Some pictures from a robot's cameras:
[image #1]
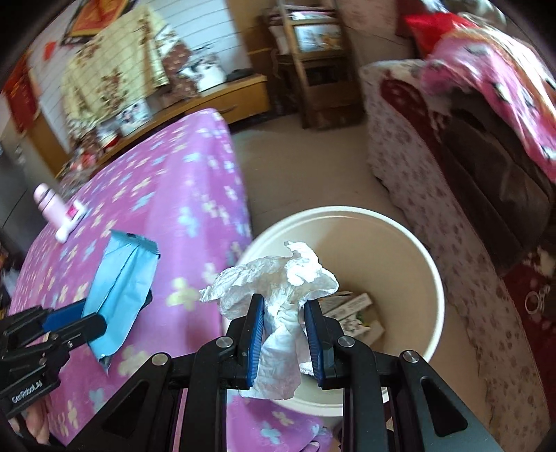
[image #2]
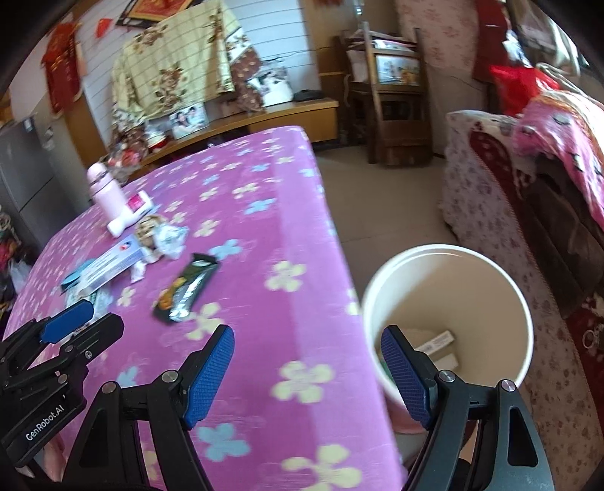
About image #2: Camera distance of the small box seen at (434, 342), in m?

About 0.411 m.

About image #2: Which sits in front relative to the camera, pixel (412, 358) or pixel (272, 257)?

Pixel (412, 358).

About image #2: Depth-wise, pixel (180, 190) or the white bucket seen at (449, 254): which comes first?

The white bucket seen at (449, 254).

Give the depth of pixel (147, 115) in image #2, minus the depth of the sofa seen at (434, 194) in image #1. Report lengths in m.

0.670 m.

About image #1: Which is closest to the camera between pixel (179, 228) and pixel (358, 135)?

Pixel (179, 228).

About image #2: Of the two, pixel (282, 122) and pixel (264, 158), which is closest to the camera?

Pixel (264, 158).

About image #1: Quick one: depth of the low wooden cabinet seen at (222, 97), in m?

About 1.044 m.

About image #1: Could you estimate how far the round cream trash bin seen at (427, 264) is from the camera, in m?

About 0.211 m.

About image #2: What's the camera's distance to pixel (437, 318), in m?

About 0.424 m.

